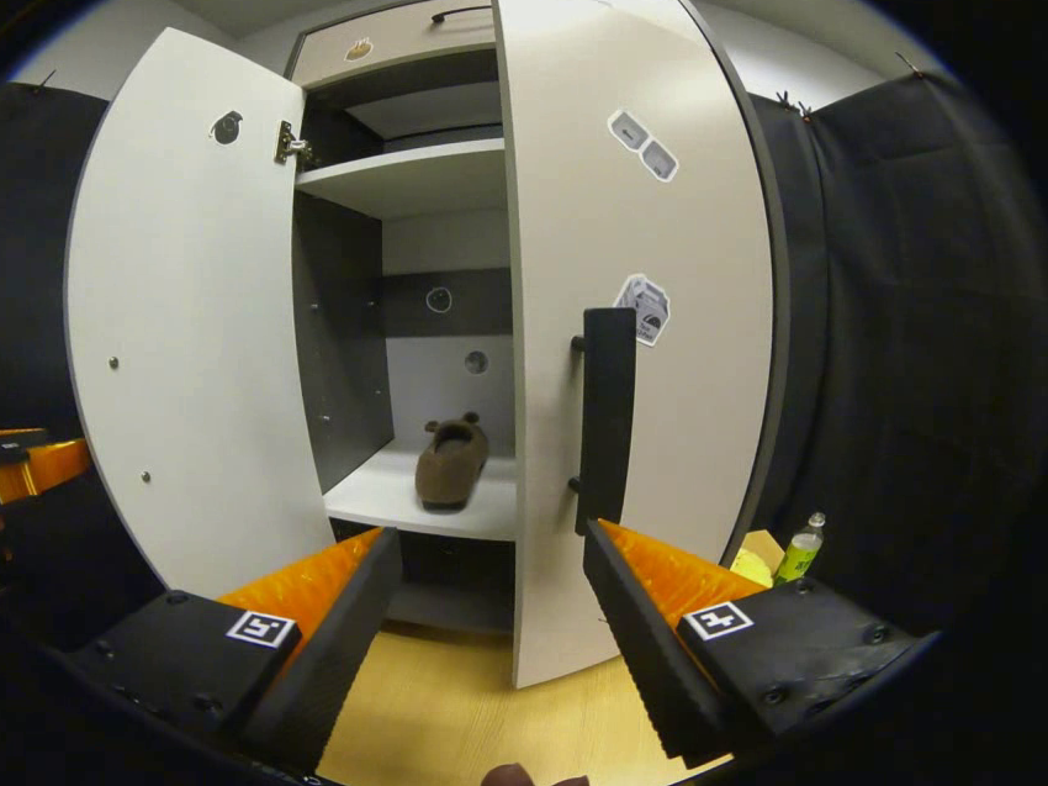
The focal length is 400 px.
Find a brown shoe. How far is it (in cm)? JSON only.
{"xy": [449, 468], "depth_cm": 44.8}
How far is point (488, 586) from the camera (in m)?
0.515
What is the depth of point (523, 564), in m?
0.290
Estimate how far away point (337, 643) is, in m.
0.067
